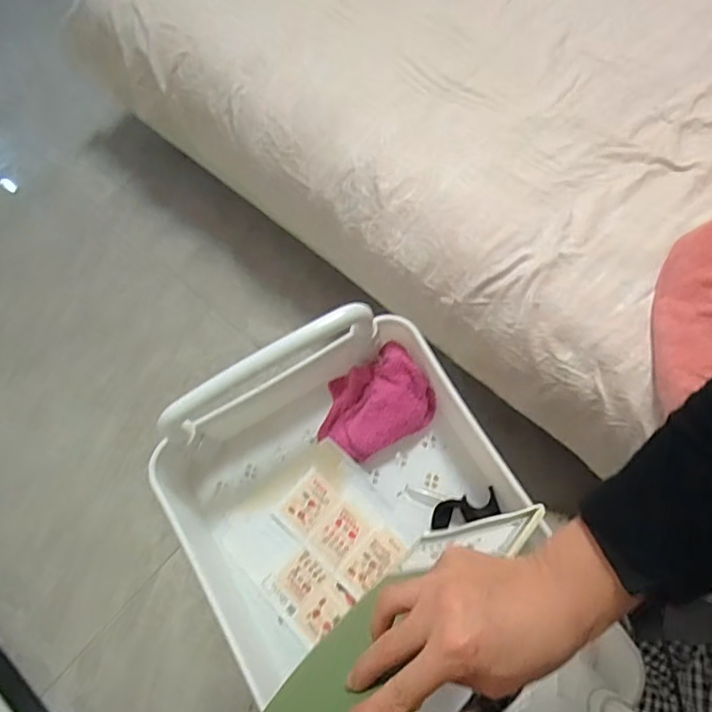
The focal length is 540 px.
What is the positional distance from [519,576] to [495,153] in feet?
2.482

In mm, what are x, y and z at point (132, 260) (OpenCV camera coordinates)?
(-556, -238, 1340)

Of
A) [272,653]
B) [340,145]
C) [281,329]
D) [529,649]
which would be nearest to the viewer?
[529,649]

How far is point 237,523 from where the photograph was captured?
542 mm

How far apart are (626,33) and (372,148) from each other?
0.530 m

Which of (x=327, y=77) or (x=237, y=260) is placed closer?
(x=327, y=77)

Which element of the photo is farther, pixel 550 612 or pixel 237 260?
pixel 237 260

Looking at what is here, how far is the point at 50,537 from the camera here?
117.4 centimetres

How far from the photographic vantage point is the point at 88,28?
107.7 centimetres

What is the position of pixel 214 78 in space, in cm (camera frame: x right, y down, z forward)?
(-25.6, -50.3, 97.5)

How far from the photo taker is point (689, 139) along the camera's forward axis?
0.900 metres

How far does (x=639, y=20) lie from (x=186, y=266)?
42.57 inches

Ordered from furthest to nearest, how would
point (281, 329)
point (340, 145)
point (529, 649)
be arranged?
point (281, 329) > point (340, 145) > point (529, 649)

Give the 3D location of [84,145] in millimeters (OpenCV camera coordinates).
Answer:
(-729, -566, 1444)

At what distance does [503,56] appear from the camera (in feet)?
3.193

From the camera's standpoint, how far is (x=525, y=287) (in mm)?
825

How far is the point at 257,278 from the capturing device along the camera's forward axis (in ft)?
4.246

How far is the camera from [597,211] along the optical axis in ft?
2.780

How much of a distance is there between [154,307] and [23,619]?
718 mm

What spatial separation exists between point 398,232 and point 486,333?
22.0 centimetres

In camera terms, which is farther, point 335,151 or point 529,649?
point 335,151

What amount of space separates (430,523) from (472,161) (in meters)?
0.609

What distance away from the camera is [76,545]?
3.863ft
